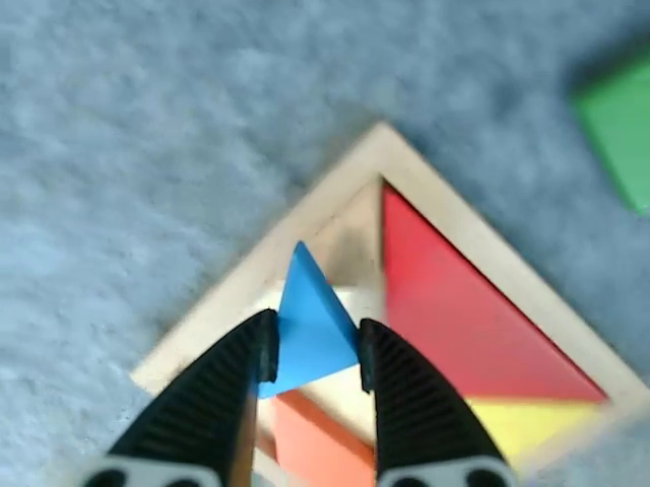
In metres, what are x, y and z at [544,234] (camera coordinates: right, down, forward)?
(0.060, -0.003, 0.132)

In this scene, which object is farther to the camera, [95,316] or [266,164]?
[95,316]

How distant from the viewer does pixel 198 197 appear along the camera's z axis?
137 mm

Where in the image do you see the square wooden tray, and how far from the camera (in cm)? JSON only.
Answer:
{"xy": [305, 218], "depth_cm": 12.9}

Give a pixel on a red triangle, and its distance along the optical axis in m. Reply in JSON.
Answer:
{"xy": [447, 316], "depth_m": 0.135}

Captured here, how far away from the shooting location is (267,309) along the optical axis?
0.392 feet

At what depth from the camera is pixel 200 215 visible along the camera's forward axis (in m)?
0.139

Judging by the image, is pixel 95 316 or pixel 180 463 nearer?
pixel 180 463

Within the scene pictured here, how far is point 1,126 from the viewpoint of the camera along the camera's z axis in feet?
0.437

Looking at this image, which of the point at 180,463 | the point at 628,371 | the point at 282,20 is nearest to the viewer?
the point at 180,463

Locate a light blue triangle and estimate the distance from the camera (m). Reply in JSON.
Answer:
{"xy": [310, 318], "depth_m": 0.117}

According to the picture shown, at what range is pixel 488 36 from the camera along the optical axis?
113mm

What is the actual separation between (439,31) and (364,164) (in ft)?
0.121

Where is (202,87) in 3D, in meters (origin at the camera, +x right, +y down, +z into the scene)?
(-0.036, -0.042, 0.124)

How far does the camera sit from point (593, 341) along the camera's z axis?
0.446 ft

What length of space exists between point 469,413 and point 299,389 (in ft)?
0.278

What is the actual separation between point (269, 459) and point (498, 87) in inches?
5.72

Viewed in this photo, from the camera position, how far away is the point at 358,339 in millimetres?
119

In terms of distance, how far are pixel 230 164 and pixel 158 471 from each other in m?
0.083

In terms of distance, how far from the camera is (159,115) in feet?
0.421
